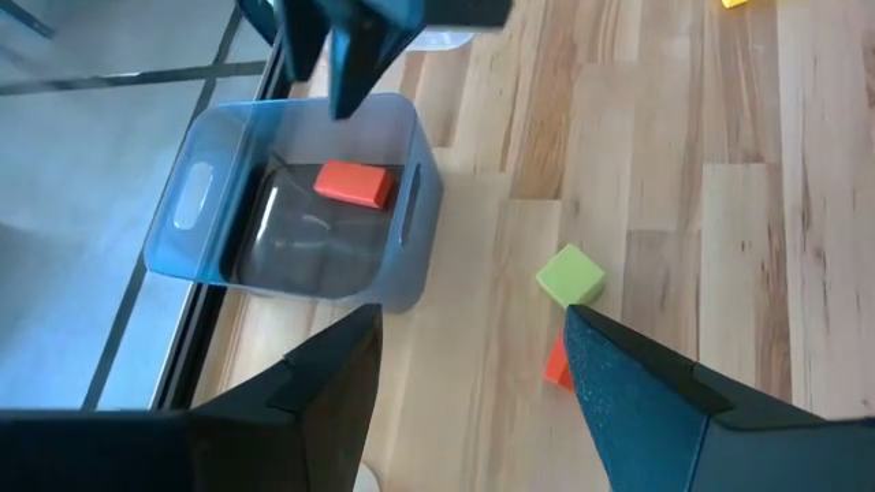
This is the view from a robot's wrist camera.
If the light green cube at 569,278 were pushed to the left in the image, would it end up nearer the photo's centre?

yes

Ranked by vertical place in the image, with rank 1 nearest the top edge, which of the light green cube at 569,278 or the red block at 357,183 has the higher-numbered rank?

the light green cube

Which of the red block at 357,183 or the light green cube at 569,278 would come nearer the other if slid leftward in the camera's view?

the light green cube

